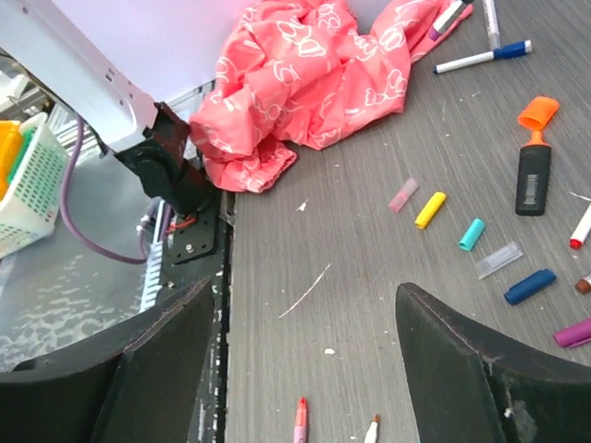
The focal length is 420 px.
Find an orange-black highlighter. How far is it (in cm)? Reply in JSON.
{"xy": [534, 154], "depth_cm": 39.4}
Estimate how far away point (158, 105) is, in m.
0.488
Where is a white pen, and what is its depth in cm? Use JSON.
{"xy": [588, 219], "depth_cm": 35.0}
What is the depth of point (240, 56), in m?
0.509
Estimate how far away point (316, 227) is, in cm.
48.6
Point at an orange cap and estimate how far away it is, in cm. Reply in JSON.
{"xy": [541, 108], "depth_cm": 42.0}
